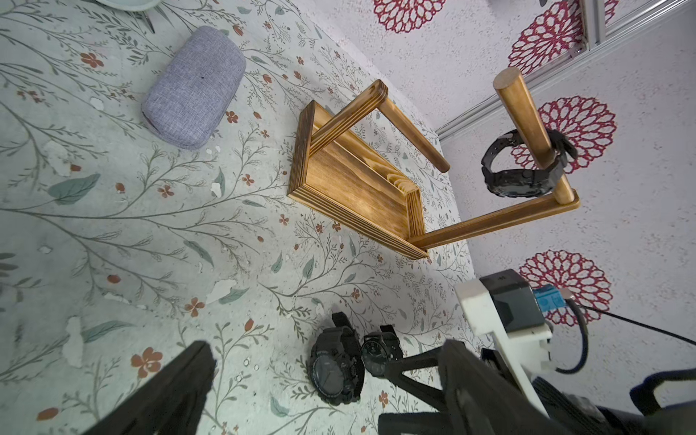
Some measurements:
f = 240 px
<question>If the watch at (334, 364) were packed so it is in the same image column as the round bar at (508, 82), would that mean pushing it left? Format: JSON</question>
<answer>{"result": "no"}</answer>
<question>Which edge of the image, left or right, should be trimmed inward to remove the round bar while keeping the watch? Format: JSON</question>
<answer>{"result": "right"}</answer>
